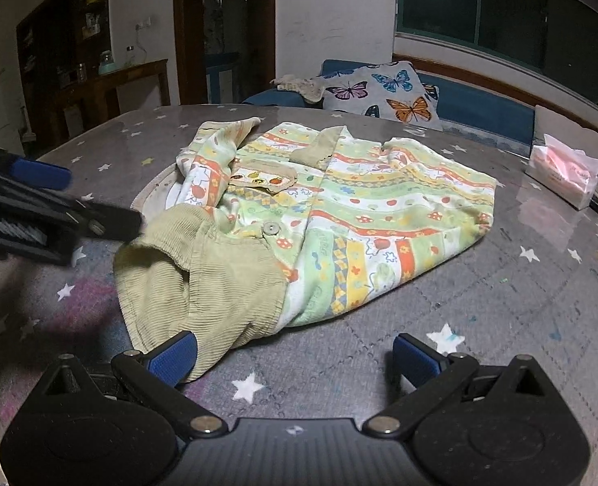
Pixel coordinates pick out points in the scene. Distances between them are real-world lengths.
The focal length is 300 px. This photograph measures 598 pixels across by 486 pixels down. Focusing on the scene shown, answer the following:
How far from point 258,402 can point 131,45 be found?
291.0cm

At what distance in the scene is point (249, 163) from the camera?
13.74 inches

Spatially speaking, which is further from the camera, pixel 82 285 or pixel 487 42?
pixel 487 42

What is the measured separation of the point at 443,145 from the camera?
0.46 meters

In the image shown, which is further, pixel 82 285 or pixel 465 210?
pixel 465 210

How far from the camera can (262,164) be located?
0.35m

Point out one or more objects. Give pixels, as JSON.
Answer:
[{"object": "pink tissue box", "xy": [566, 172]}]

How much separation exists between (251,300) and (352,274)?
0.07 meters

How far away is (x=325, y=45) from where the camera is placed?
1692 millimetres

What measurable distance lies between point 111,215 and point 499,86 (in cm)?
237.3

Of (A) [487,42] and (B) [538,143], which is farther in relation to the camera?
(A) [487,42]

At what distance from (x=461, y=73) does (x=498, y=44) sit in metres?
0.76

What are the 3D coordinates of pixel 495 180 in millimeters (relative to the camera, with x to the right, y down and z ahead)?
(258, -86, 333)

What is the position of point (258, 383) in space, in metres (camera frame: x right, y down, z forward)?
(-0.021, 0.071, 0.142)

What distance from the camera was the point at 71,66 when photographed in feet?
8.35

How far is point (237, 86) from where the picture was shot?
326.3cm

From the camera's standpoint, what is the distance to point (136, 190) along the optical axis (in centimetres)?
31.3

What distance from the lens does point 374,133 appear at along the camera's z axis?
0.47 meters
